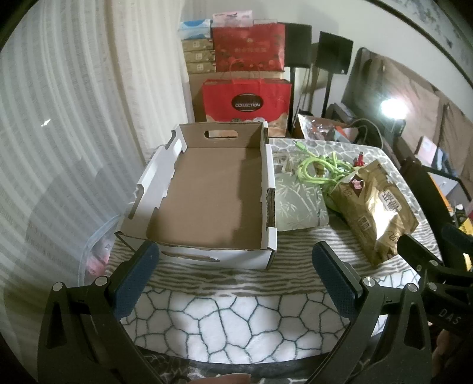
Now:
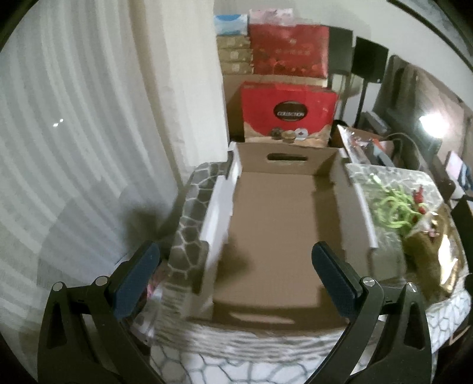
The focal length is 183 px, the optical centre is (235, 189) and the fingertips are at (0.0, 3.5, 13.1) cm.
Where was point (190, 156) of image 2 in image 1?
[150, 140]
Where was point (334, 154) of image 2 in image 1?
[260, 126]
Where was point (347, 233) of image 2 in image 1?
[262, 186]
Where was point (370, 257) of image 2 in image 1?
[268, 197]
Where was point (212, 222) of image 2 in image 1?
[147, 175]
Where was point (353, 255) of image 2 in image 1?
[263, 202]
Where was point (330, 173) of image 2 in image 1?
[260, 145]
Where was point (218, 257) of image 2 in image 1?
[155, 205]
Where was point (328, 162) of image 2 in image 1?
[257, 134]
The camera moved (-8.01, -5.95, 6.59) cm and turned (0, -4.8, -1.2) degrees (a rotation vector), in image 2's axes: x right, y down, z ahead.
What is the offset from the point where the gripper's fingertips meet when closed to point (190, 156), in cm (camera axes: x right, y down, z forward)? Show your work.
Same point in image 1: (150, 140)
Lens distortion: too large to triangulate
Depth by eye ≈ 34.5 cm
Right of the camera ≈ -8.8 cm
Down from the camera ≈ -6.6 cm
From the fingertips = (right, down, depth) − fingertips = (-8.8, -6.6, 34.5) − (0.0, 3.5, 13.1) = (-8.8, -10.1, 21.4) cm
Would closing now pinch that exact spot? no
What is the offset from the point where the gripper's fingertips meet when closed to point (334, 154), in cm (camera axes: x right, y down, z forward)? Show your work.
Same point in image 1: (260, 126)
Lens distortion: too large to triangulate
Depth by eye ≈ 25.7 cm
Right of the camera ≈ 15.8 cm
Down from the camera ≈ -5.7 cm
From the fingertips = (right, down, depth) − fingertips = (15.8, -5.7, 25.7) − (0.0, 3.5, 13.1) = (15.8, -9.2, 12.6) cm
Would closing now pinch that exact spot? no
